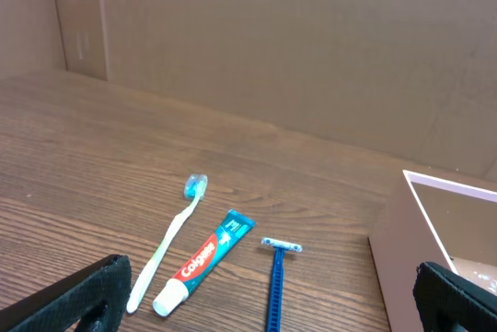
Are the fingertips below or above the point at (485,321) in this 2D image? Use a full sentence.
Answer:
In the 2D image, the fingertips are above the point at (485,321).
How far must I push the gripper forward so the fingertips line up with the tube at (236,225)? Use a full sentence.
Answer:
The fingertips would draw level with the tube after a forward move of 203 mm.
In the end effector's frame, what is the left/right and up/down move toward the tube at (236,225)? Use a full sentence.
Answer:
The in-plane displacement from the gripper axis to the tube at (236,225) amounts to 38 mm left and 135 mm down.
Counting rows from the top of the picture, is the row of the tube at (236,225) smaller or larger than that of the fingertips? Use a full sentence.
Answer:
The row number is smaller for the tube at (236,225).
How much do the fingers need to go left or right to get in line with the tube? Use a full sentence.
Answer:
The arm's lateral step to align the jaws with the tube is 38 mm left.
